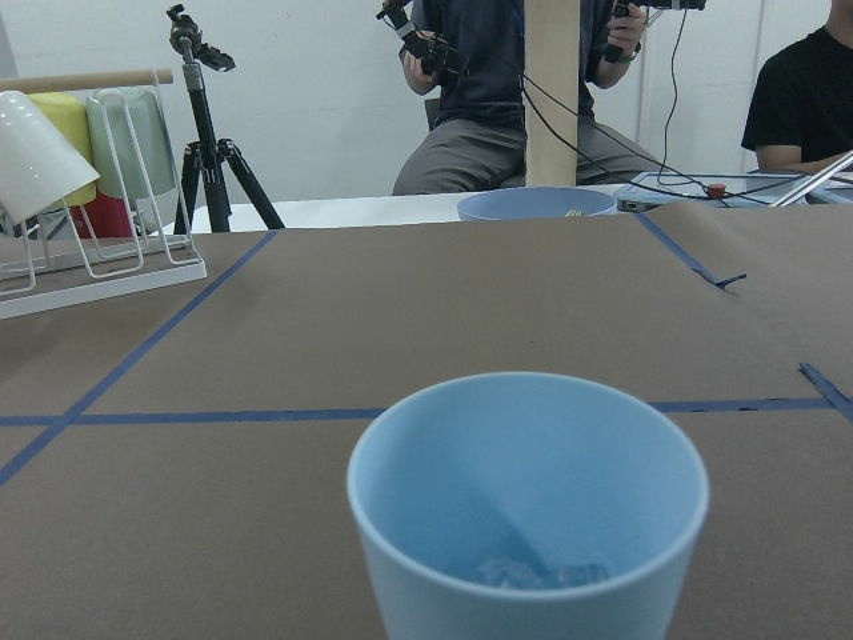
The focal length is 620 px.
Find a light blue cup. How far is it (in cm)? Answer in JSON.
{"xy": [528, 506], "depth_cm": 18.3}
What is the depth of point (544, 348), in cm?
38.5
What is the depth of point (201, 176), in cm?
82.1
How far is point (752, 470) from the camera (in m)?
0.266
